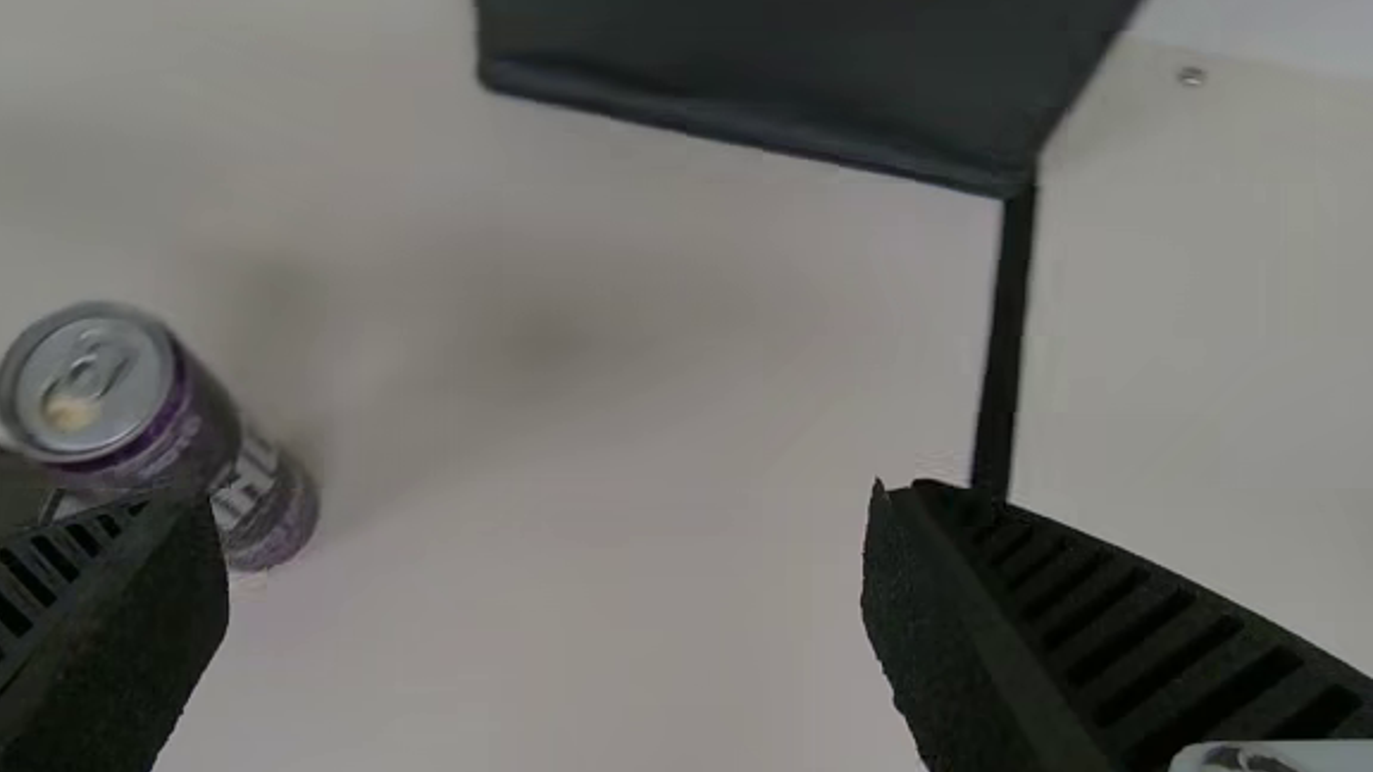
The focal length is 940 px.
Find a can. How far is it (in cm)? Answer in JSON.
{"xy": [103, 396], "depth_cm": 28.8}
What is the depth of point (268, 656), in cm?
40.8
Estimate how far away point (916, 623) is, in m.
0.100
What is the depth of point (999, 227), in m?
0.483
